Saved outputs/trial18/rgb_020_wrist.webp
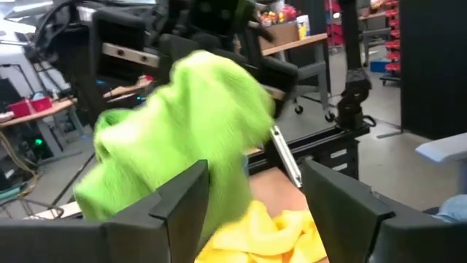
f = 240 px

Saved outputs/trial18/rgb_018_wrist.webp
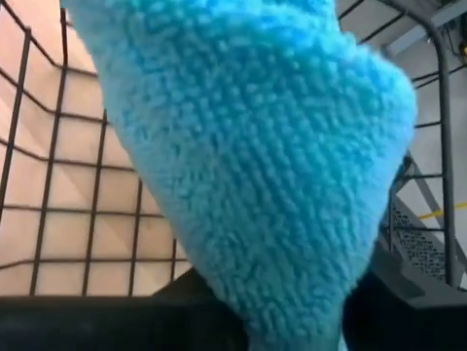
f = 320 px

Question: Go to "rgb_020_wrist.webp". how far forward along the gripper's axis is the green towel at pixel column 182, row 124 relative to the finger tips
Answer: The forward offset of the green towel at pixel column 182, row 124 from the gripper's fingertips along the tool axis is 2.3 cm.

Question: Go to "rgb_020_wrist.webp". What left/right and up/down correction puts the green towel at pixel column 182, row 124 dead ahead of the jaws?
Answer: Aligning the claw with the green towel at pixel column 182, row 124 in the gripper's frame takes 3.8 cm to the left and 1.7 cm up.

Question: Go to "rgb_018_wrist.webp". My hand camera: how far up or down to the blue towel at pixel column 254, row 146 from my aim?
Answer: Measured in the wrist cam image, the blue towel at pixel column 254, row 146's vertical distance from the end effector's aim line is 4.1 cm up.

